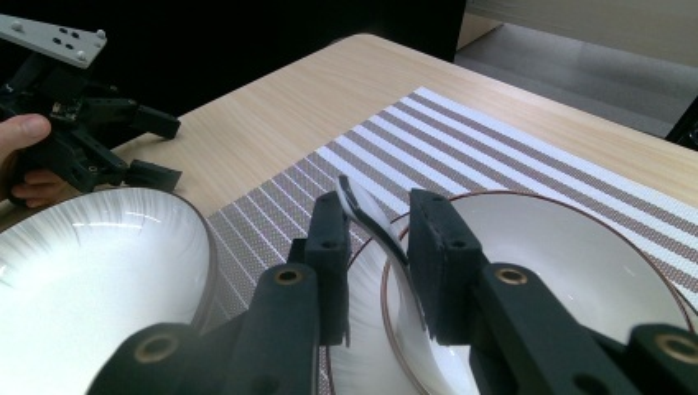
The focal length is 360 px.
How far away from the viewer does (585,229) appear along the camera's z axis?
168 mm

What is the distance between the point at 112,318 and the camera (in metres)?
0.227

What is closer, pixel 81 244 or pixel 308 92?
pixel 81 244

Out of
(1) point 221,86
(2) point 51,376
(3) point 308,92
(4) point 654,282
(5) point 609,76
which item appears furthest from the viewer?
(5) point 609,76

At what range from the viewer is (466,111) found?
14.05 inches

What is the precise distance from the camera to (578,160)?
0.294m

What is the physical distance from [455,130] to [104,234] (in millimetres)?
306

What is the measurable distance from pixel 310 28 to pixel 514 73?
3.051 feet

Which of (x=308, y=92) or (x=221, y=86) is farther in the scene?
(x=221, y=86)

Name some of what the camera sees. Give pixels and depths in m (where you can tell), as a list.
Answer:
- white spoon handle (367,214)
- brown-rimmed bowl (575,254): 0.172 m

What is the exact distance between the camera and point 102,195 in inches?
10.47

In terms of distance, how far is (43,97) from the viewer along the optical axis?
0.861 feet

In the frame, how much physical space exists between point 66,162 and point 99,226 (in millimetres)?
52

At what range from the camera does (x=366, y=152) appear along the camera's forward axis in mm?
329

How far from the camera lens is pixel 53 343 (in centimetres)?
21.9

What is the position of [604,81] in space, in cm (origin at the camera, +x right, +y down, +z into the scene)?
(108.0, -48.3, 148.9)

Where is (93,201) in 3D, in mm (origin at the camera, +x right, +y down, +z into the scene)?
(-191, 4, 266)

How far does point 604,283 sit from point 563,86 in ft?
5.361
